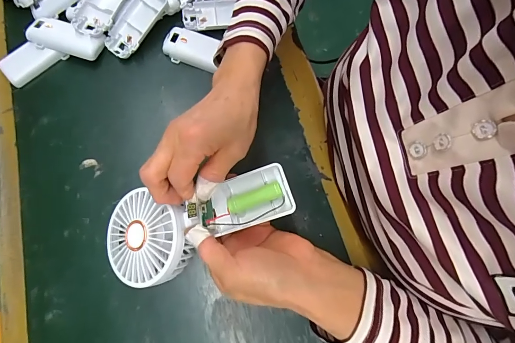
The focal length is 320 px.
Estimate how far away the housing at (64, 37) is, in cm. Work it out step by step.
Edges: (28, 26), (101, 51)
True span: about 9.9 cm
Span in pixels = sqrt((101 - 28)^2 + (51 - 26)^2) = 77 px
Depth = focal length * true span / span in pixels = 320 * 9.9 / 77 = 41.1 cm
